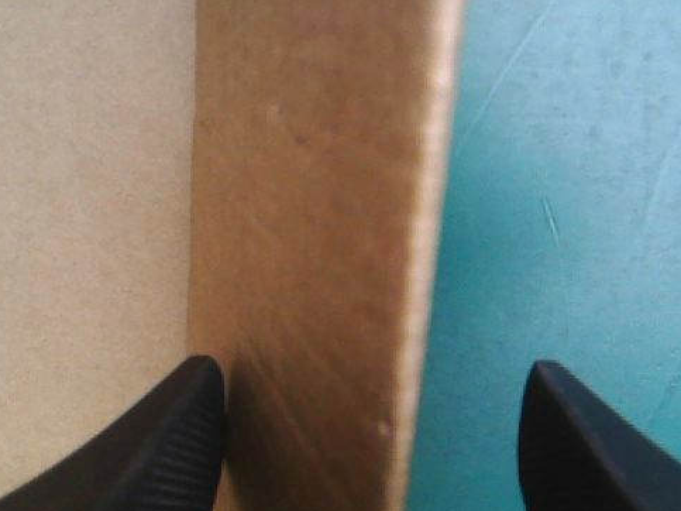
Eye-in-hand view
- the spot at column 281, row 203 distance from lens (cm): 11
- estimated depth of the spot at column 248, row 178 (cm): 12
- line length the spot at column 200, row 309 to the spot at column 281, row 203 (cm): 6
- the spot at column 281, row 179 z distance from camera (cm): 11
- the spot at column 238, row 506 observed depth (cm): 13
